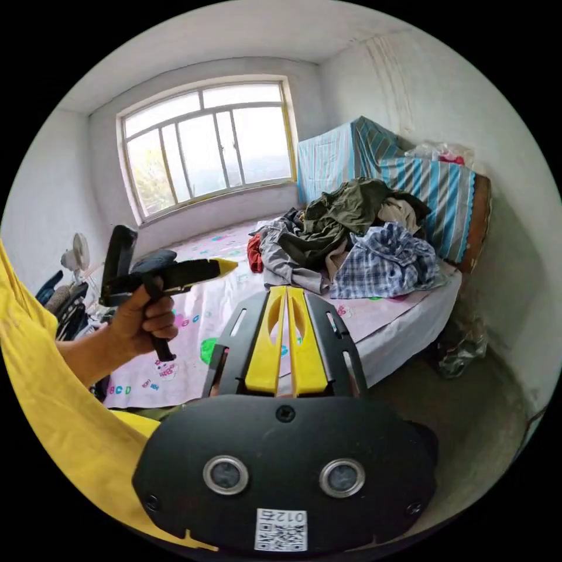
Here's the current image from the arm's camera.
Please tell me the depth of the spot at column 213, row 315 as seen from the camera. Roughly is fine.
~22 in
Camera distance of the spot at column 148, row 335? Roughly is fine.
~7 in
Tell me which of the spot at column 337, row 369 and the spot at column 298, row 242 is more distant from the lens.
the spot at column 298, row 242
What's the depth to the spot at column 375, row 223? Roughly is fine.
~26 in
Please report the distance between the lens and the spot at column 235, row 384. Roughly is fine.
~2 in
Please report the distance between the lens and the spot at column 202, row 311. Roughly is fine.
~23 in
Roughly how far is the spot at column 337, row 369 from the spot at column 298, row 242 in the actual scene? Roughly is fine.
~25 in
